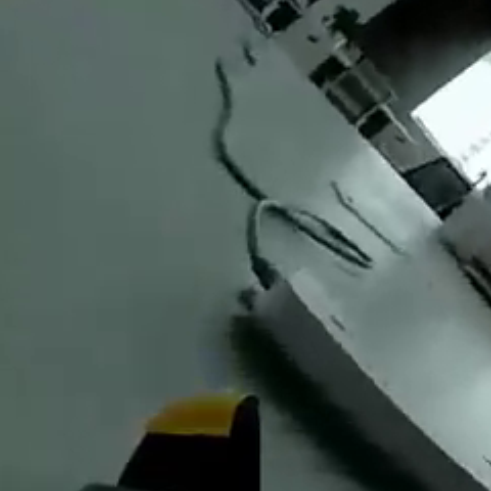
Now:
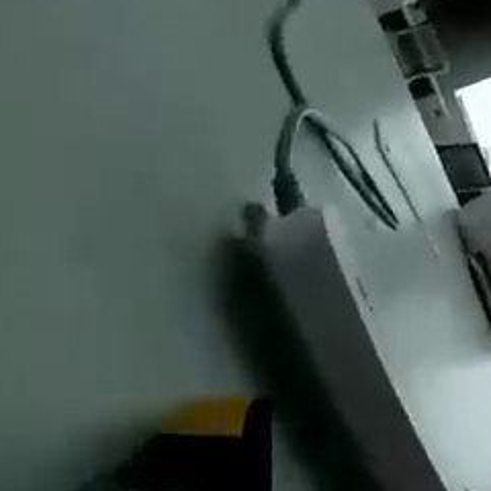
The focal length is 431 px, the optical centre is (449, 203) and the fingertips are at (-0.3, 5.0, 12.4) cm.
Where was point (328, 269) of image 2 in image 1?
[312, 321]
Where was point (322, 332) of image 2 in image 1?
[325, 372]
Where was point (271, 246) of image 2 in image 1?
[264, 315]
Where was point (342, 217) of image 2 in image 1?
[317, 276]
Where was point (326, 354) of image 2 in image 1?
[335, 389]
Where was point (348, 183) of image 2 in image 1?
[319, 244]
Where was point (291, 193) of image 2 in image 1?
[268, 271]
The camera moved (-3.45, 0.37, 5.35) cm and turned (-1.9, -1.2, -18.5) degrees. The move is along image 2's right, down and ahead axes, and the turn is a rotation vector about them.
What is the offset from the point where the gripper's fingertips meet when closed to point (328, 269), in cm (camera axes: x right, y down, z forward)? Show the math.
Match in image 1: (312, 321)
Lens distortion: too large to triangulate
Depth by eye ≈ 13.8 cm
Right of the camera ≈ -4.0 cm
Down from the camera ≈ 2.2 cm
Offset = (right, down, depth) - fingertips = (-4.0, 2.2, 13.8) - (-0.3, 5.0, 12.4) = (-3.7, -2.8, 1.4) cm
Would the fingertips close on that exact spot? no
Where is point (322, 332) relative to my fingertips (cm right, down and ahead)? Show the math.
Match in image 1: (325, 372)
Lens distortion: too large to triangulate
Depth by eye ≈ 14.0 cm
Right of the camera ≈ -4.4 cm
Down from the camera ≈ 4.5 cm
Offset = (right, down, depth) - fingertips = (-4.4, 4.5, 14.0) - (-0.3, 5.0, 12.4) = (-4.1, -0.5, 1.6) cm
Would the fingertips close on that exact spot? no
